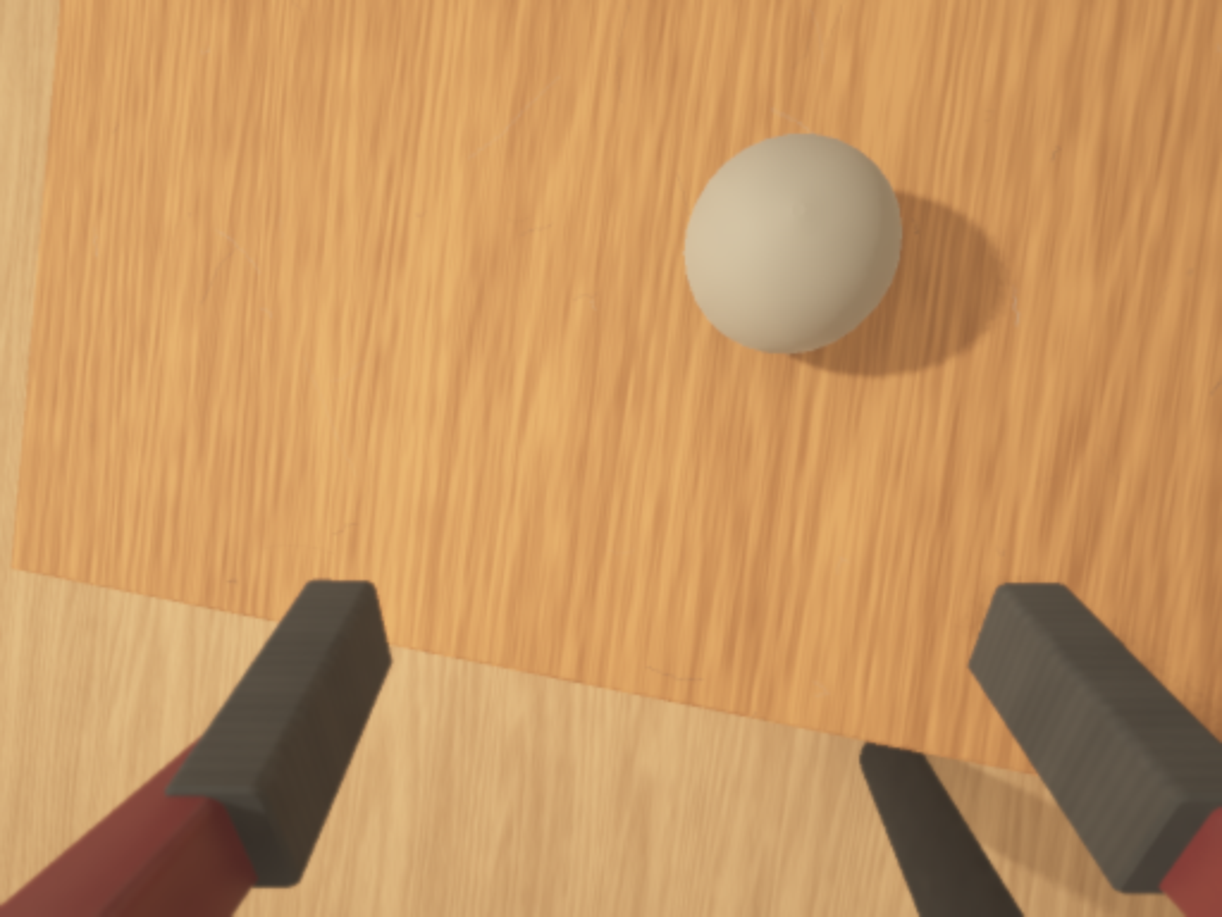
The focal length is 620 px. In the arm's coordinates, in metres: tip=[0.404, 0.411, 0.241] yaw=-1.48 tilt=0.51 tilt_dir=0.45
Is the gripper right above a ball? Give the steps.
Ball: pixel (793, 242)
Spot straight below the gripper: (715, 518)
Offset right in the image ≈ 0.023 m
Offset up in the image ≈ 0.083 m
Image right, in the arm's axes = (cos(yaw), sin(yaw)) = (cos(-1.48), sin(-1.48)) = (0.091, -0.996)
Image up, in the arm's axes = (-sin(yaw), cos(yaw)) = (0.996, 0.091)
Move = offset right × image right + offset up × image up = 0.023 × (0.091, -0.996) + 0.083 × (0.996, 0.091) = (0.085, -0.015) m
Target = tip + move = (0.404, 0.411) + (0.085, -0.015) = (0.489, 0.396) m
Distance to move = √(0.085² + (-0.015)²) = 0.086 m
Lined up (within 0.02 m)? 0.086 ≥ 0.02, so no
